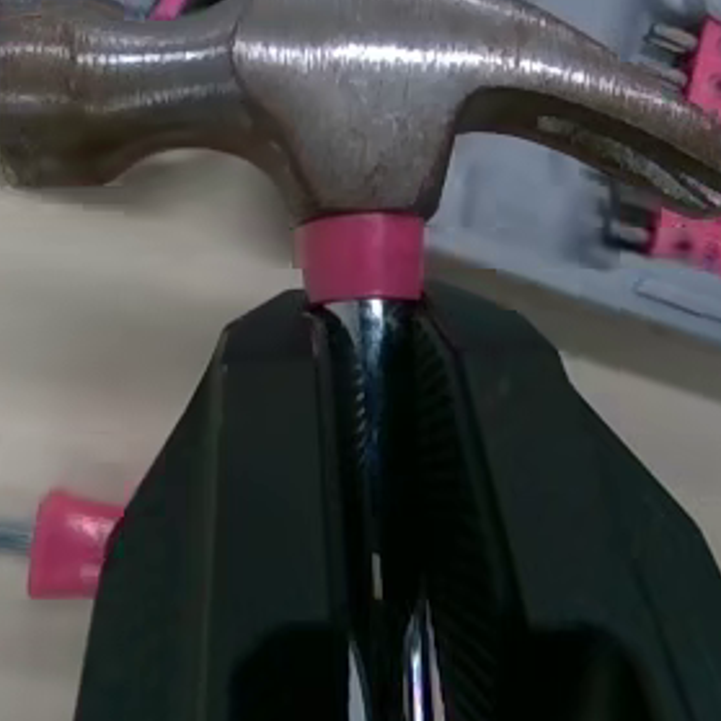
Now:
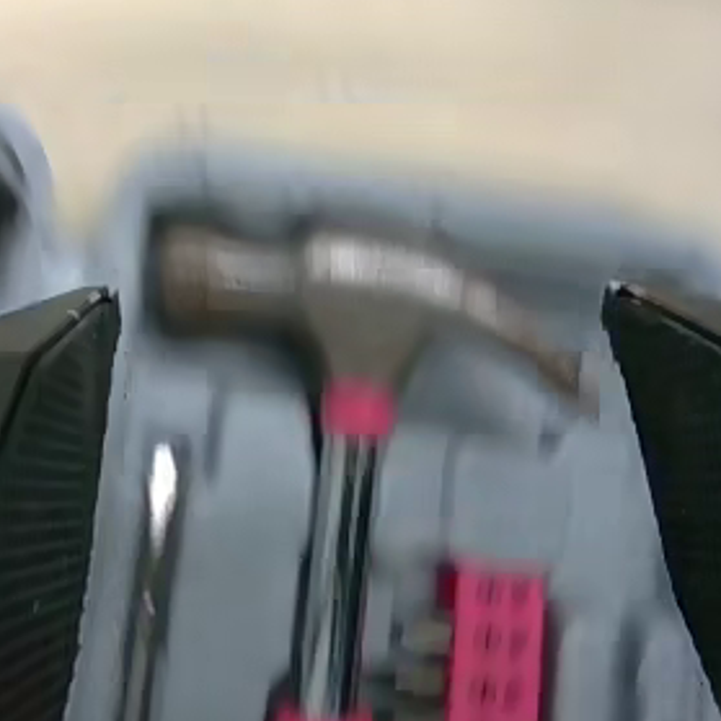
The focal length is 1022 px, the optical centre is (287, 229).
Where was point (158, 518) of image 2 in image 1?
out of view
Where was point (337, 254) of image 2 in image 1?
out of view
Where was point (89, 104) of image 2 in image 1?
out of view
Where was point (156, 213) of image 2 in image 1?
out of view
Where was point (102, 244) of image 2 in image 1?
out of view
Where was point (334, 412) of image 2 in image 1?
out of view
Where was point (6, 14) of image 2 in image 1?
out of view
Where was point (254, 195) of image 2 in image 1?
out of view
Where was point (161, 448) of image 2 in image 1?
out of view
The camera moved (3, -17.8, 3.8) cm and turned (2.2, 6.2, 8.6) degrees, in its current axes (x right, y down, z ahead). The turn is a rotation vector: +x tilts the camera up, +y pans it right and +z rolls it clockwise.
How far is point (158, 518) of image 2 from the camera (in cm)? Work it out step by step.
Same point in image 1: out of view, so can't triangulate
Depth ~ 17.5 cm
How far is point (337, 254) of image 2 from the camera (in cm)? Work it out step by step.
Same point in image 1: out of view, so can't triangulate
Depth ~ 18.6 cm
